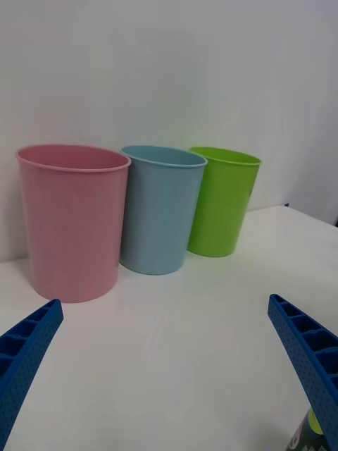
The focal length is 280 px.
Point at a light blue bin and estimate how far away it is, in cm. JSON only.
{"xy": [161, 199], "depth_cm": 47.7}
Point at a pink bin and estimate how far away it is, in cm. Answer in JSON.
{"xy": [74, 210], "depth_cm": 37.8}
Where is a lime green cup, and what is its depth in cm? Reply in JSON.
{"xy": [227, 185], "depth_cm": 56.5}
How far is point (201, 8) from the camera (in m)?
0.532
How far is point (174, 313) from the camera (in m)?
0.461
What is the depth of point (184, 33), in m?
0.532
